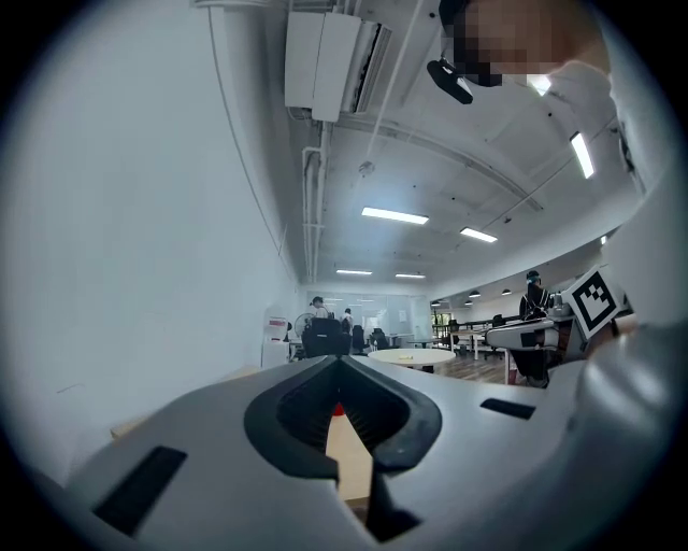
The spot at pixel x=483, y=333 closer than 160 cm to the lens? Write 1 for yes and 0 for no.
0
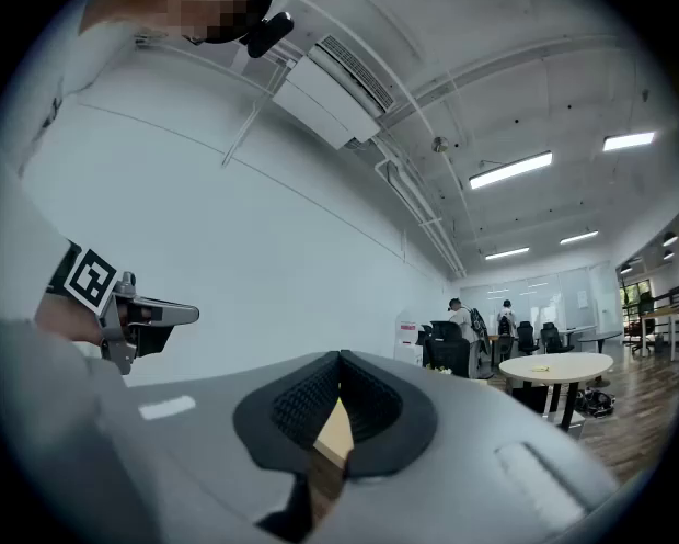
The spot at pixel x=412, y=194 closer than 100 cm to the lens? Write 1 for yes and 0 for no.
0
